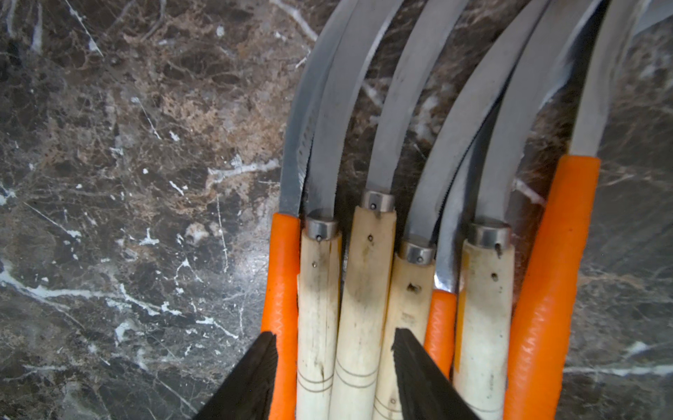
Q: Scanning the photo from the right edge inward, does the orange sickle handle at x=440, y=333 show up earlier than the outermost orange handle at x=543, y=312?
A: no
Q: When the orange sickle handle at x=440, y=333 is dragged toward the photo's centre, which side of it leads, right or left?
A: left
Q: From the camera's view, does putting your hand on the left side of the wooden handle at x=372, y=235 and pushing move the wooden handle at x=372, y=235 toward the outermost orange handle at x=543, y=312?
A: yes
Q: Which of the wooden handle at x=372, y=235 or the outermost orange handle at x=543, y=312 leaves more empty space between itself and the bottom of the image?
A: the wooden handle
